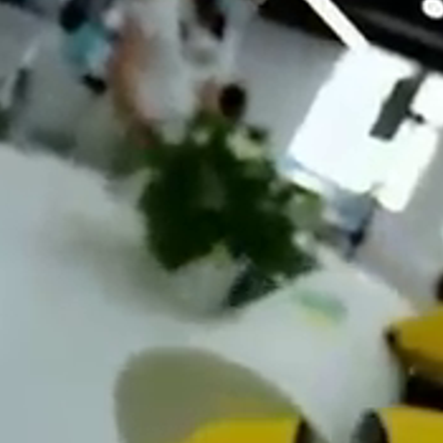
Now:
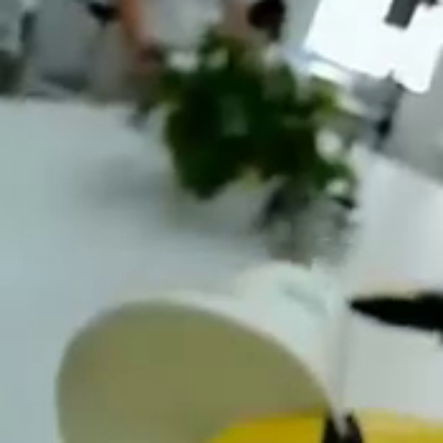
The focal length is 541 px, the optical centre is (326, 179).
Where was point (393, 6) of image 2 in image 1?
[379, 119]
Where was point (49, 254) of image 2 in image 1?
[11, 291]
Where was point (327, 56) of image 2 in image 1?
[309, 166]
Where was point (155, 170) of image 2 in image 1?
[128, 236]
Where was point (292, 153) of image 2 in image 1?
[264, 235]
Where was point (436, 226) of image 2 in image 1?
hidden
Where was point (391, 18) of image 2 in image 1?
[376, 132]
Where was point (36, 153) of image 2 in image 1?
[13, 196]
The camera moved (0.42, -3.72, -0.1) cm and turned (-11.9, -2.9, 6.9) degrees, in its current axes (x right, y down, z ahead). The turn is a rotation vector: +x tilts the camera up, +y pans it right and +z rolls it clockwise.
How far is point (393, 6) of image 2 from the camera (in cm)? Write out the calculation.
In image 1: (379, 119)
Lens distortion: too large to triangulate
Depth by eye ≈ 229.3 cm
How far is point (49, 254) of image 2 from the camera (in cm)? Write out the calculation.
In image 1: (11, 291)
Lens distortion: too large to triangulate
Depth by eye ≈ 63.3 cm
